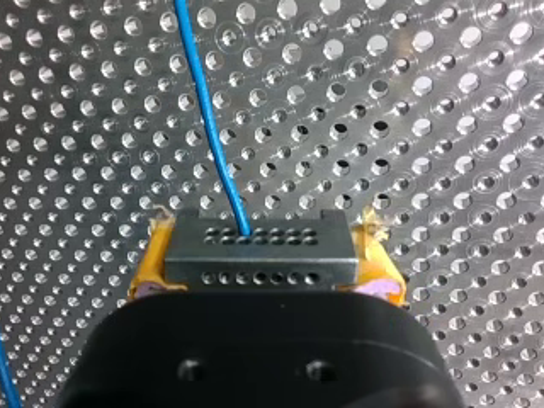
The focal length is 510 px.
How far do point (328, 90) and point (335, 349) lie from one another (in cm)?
19.2

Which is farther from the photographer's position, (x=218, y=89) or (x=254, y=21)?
(x=218, y=89)

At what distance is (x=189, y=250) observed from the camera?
0.12 metres

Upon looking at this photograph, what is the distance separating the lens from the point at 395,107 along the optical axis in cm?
24.9

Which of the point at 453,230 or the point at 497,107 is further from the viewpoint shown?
the point at 453,230

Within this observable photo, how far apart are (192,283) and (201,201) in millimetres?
184

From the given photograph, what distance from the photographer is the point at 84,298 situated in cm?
36.4

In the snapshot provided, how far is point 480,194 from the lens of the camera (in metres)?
0.26

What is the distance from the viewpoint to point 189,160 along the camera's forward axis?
0.29 metres

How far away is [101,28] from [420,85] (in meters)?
0.16

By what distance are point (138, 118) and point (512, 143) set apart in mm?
192

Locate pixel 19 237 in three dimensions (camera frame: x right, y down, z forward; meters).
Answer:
(-0.175, 0.023, 0.349)

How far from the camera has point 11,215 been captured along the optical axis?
341 millimetres

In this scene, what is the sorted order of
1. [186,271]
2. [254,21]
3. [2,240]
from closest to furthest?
[186,271] < [254,21] < [2,240]

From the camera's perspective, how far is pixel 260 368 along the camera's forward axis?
72 mm

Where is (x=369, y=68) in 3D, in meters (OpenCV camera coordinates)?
(0.046, -0.064, 0.242)

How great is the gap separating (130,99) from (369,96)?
0.13 metres

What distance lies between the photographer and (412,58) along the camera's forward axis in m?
0.24

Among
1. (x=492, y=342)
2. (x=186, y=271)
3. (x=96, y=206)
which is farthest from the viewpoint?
(x=96, y=206)

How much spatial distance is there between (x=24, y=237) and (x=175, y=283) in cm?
27.3

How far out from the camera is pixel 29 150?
1.019ft

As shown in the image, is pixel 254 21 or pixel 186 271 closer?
pixel 186 271

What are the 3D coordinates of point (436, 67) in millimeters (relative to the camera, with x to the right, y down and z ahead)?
(74, -62, 235)
